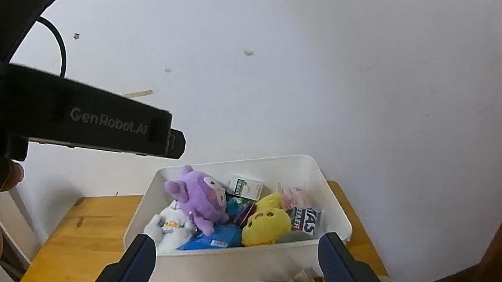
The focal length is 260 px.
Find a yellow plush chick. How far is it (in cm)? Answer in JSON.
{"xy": [270, 223], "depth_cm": 38.5}
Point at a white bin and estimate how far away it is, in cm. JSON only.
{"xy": [240, 266], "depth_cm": 33.4}
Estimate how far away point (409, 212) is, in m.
0.62
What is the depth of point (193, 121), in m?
0.53
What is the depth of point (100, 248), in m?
0.46
